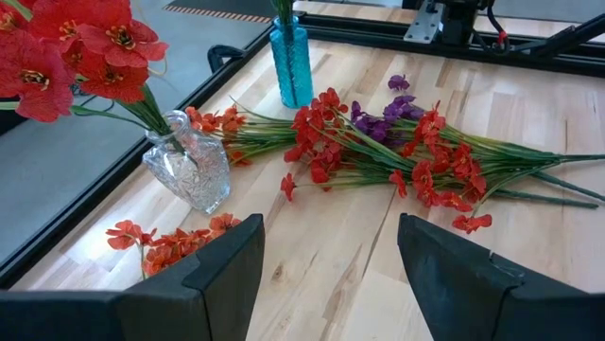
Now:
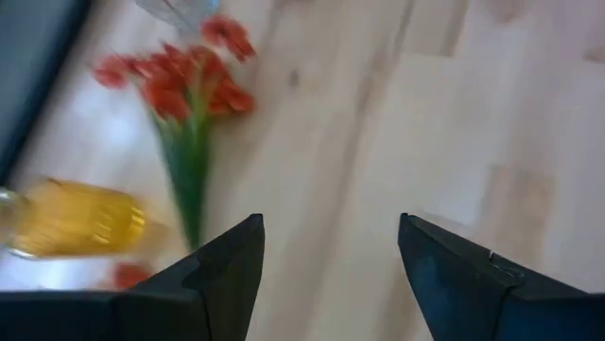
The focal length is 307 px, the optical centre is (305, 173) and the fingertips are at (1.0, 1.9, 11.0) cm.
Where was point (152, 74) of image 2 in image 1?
[157, 247]
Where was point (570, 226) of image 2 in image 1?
out of view
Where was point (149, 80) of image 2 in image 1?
[153, 252]
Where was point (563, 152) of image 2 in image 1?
out of view
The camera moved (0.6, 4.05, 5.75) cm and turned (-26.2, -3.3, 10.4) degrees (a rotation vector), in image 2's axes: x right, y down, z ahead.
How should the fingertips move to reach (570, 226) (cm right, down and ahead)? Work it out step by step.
In image 1: out of view, so can't triangulate
Depth ≈ 20.5 cm
Right of the camera ≈ 18.0 cm
Down from the camera ≈ 3.6 cm
Offset = (right, down, depth) − fingertips = (18.0, 3.6, 20.5) − (1.0, 1.9, 11.0) = (17.0, 1.7, 9.5) cm
Between the fingers? no
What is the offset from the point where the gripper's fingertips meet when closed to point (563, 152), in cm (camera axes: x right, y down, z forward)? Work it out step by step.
In image 1: out of view, so can't triangulate
Depth ≈ 21.5 cm
Right of the camera ≈ 18.4 cm
Down from the camera ≈ -1.4 cm
Offset = (right, down, depth) − fingertips = (18.4, -1.4, 21.5) − (1.0, 1.9, 11.0) = (17.4, -3.3, 10.5) cm
Between the fingers? no
